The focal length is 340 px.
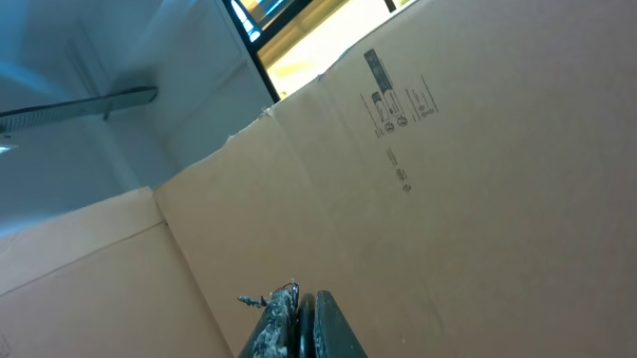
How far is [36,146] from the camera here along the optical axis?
344.2 cm

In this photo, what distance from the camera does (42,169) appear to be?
3411 mm

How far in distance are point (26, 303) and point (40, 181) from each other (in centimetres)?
302.9

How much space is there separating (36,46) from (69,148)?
1.098 meters

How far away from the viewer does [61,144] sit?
3.602 meters

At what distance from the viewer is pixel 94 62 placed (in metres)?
3.894

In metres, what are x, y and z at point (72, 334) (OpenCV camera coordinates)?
(-0.785, 0.495, 1.064)

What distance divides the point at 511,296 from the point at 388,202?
230 millimetres

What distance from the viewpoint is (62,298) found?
1086 millimetres

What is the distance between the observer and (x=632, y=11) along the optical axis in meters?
0.351

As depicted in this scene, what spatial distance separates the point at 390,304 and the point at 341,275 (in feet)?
0.369

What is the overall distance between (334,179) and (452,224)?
226mm

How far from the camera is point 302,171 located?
70.1 cm

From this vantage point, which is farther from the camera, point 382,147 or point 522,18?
point 382,147

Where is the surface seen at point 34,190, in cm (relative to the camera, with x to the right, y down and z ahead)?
(-281.1, 11.5, 329.8)

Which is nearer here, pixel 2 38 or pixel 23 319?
pixel 23 319

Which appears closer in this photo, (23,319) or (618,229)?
(618,229)

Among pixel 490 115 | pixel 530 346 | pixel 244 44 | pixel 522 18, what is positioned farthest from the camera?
pixel 244 44

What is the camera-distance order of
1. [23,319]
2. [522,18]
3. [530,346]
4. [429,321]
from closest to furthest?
1. [522,18]
2. [530,346]
3. [429,321]
4. [23,319]

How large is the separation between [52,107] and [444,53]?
4.239 meters

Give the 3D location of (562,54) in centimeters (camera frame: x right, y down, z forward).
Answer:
(27.8, -14.2, 39.3)

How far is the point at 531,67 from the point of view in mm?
413

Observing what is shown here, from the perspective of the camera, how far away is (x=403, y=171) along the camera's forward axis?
0.560 metres
